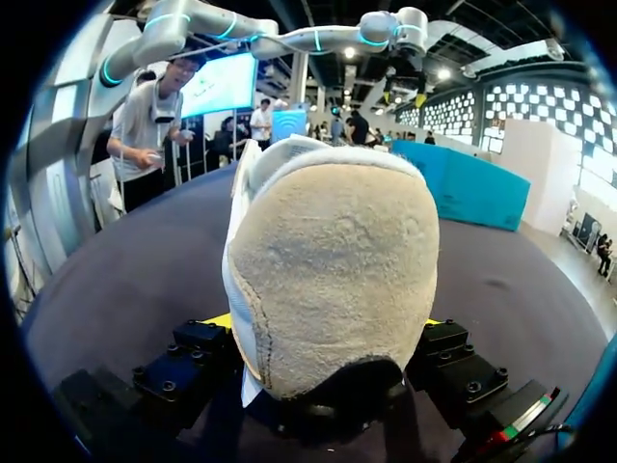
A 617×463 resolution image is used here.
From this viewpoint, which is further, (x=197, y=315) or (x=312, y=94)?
(x=312, y=94)

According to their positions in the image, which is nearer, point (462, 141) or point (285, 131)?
point (285, 131)

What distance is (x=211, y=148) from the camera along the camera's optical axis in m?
2.910

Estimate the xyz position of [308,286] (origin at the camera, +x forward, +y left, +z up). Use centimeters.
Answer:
(5.2, 0.4, -1.3)

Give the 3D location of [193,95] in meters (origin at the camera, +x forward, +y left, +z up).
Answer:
(1.495, 1.429, 1.576)

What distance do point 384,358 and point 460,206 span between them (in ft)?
1.300

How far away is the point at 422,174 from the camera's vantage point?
0.394 m

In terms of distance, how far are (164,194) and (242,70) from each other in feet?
6.298

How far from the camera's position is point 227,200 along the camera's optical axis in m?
0.361

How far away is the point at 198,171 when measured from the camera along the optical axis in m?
2.607

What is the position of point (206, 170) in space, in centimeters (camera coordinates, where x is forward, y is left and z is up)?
(284.1, 190.5, 110.3)

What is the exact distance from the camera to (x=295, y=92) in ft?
14.592

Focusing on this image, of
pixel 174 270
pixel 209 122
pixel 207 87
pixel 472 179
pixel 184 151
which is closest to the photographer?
pixel 174 270

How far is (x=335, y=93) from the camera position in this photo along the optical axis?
540.5 cm

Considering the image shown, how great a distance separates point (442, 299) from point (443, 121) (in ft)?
25.507

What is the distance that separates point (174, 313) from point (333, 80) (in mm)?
7278

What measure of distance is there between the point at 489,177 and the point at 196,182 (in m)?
0.733

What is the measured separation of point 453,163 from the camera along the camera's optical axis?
0.297 metres

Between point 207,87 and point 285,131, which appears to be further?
point 285,131

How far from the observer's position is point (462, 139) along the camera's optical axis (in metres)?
5.127

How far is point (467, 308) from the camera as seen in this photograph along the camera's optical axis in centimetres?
15.0

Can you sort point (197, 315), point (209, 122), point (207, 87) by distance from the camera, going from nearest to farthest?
point (197, 315)
point (207, 87)
point (209, 122)

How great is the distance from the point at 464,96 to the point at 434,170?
7624 millimetres
